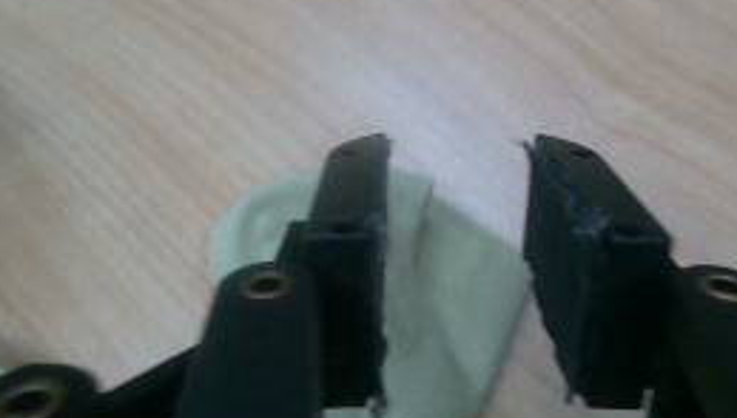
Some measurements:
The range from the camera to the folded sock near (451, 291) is seven inches.
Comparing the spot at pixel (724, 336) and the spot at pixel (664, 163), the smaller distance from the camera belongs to the spot at pixel (724, 336).
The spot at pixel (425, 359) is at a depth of seven inches.
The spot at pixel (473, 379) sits seven inches from the camera.
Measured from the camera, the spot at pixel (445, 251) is seven inches away.
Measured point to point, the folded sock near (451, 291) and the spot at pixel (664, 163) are three inches apart.
